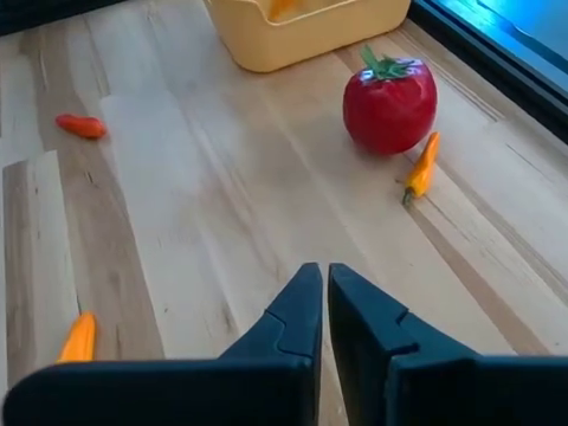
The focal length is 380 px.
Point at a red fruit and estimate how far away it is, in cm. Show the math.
Location: (389, 105)
Edges: (375, 154), (402, 57)
Size in pixels = √((402 − 375)² + (154 − 57)²) = 101 px
Actual size ≈ 6.7 cm
Distance from the camera = focal length × actual size ÷ size in pixels = 380 × 6.7 ÷ 101 = 25.2 cm
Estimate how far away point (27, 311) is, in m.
0.242
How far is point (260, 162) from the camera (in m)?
0.299
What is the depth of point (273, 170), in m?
0.293
